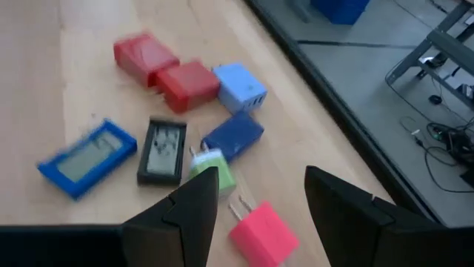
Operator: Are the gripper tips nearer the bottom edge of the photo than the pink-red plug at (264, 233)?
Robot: No.
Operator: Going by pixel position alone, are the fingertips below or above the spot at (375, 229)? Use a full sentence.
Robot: The fingertips appear above the spot at (375, 229) in the camera image.
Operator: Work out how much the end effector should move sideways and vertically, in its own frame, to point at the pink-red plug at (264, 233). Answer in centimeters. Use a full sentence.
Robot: The in-plane displacement from the gripper axis to the pink-red plug at (264, 233) amounts to 0.7 cm right and 6.7 cm down.
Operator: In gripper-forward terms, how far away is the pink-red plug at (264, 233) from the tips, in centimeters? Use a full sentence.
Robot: Only counting the approach direction, the pink-red plug at (264, 233) is forward of the fingertip plane by 3.6 cm.
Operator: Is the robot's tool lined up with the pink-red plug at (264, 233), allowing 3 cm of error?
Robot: No
